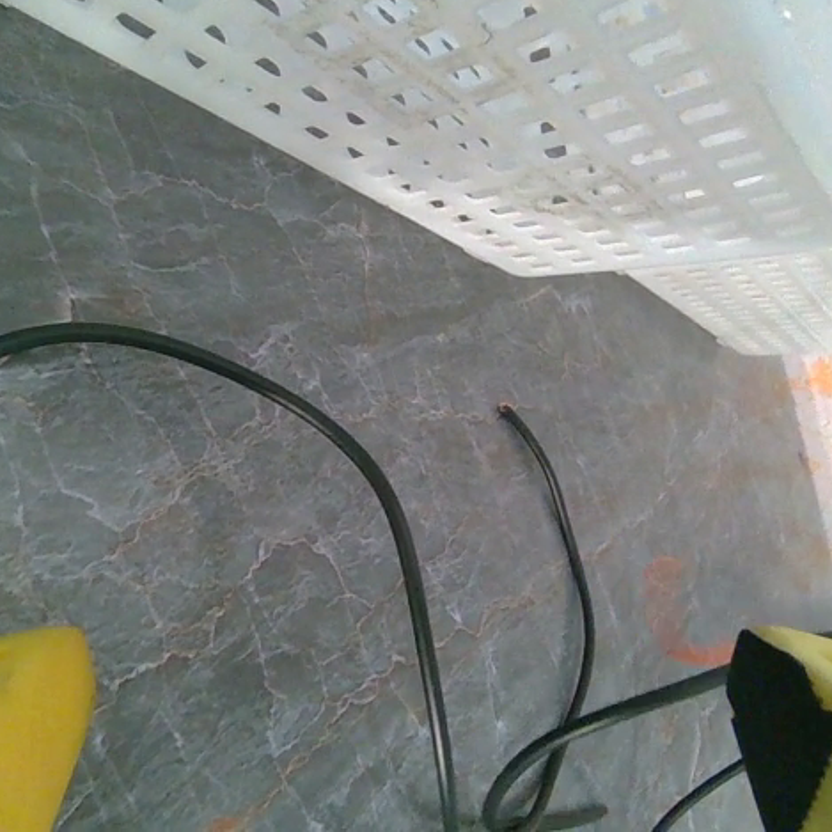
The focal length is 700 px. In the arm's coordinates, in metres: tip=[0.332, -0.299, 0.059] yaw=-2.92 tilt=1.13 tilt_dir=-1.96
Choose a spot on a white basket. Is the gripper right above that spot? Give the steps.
White basket: pixel (675, 135)
Spot straight below the gripper: (194, 672)
Error right in the image ≈ 0.032 m
Error up in the image ≈ 0.088 m
Image right, in the arm's axes = (cos(yaw), sin(yaw)) = (cos(-2.92), sin(-2.92)) = (-0.976, -0.220)
Image up, in the arm's axes = (-sin(yaw), cos(yaw)) = (0.220, -0.976)
Move = error right × image right + error up × image up = 0.032 × (-0.976, -0.220) + 0.088 × (0.220, -0.976) = (-0.012, -0.093) m
New position = tip + move = (0.332, -0.299) + (-0.012, -0.093) = (0.320, -0.392) m
Distance to move = √((-0.012)² + (-0.093)²) = 0.094 m
Lined up (within 0.02 m)? 0.094 ≥ 0.02, so no
